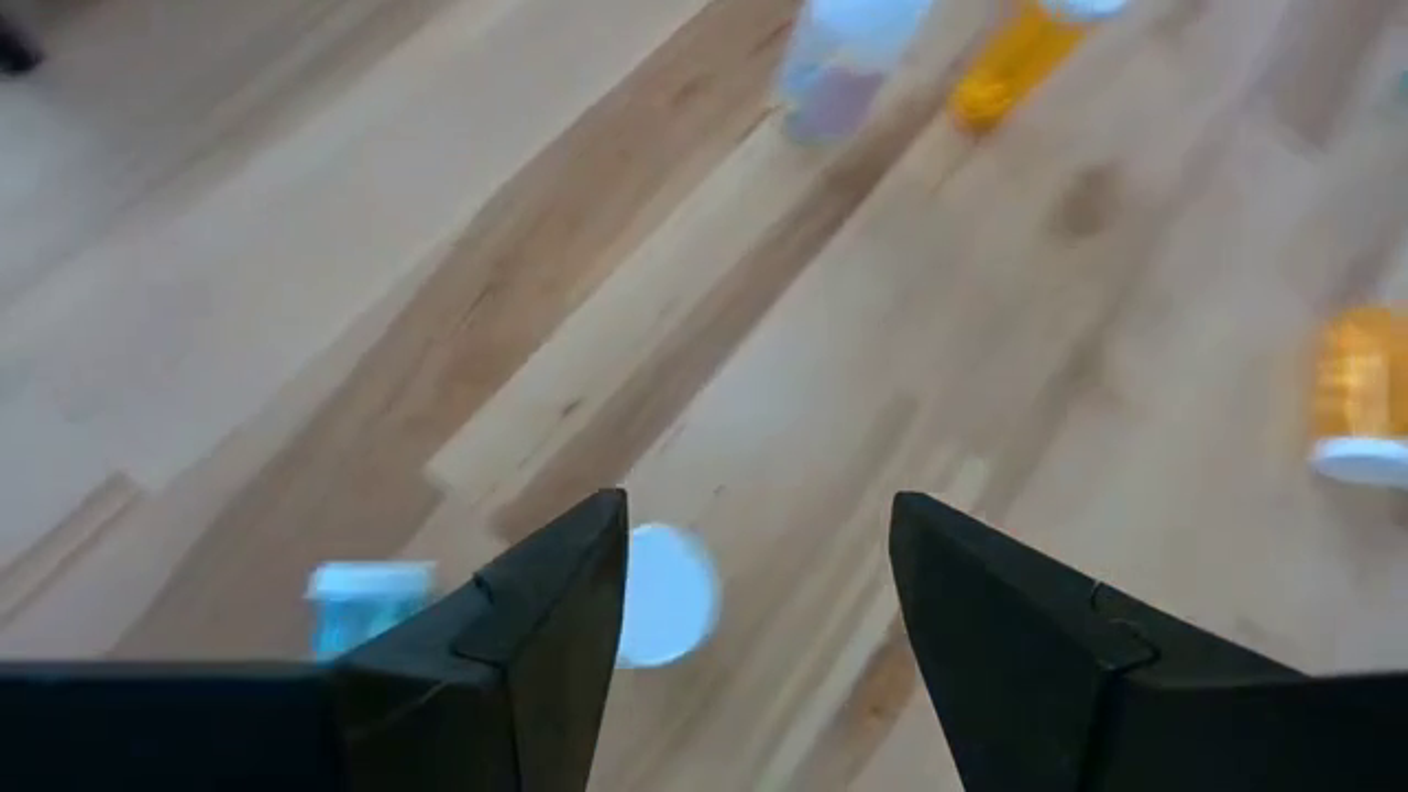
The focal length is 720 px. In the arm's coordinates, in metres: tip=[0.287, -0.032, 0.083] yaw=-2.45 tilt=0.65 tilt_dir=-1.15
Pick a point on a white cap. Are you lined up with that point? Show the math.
White cap: at (1360, 460)
Where the gripper would land, going straight down: (677, 563)
Gap right in the image ≈ 0.231 m
Gap up in the image ≈ 0.035 m
Image right, in the arm's axes = (cos(yaw), sin(yaw)) = (cos(-2.45), sin(-2.45)) = (-0.770, -0.638)
Image up, in the arm's axes = (-sin(yaw), cos(yaw)) = (0.638, -0.770)
Move = gap right × image right + gap up × image up = 0.231 × (-0.770, -0.638) + 0.035 × (0.638, -0.770) = (-0.156, -0.174) m
Goal = tip + move = (0.287, -0.032) + (-0.156, -0.174) = (0.131, -0.206) m
Length of the move = √((-0.156)² + (-0.174)²) = 0.234 m
Lined up (within 0.02 m)? 0.234 ≥ 0.02, so no
